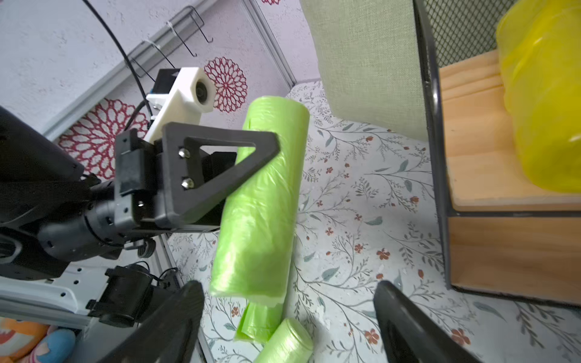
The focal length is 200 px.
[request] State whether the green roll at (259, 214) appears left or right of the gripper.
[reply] Left, that's it.
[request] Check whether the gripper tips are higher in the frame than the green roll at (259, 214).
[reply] No.
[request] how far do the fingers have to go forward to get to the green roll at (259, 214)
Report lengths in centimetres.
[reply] Around 4.1 centimetres to go.
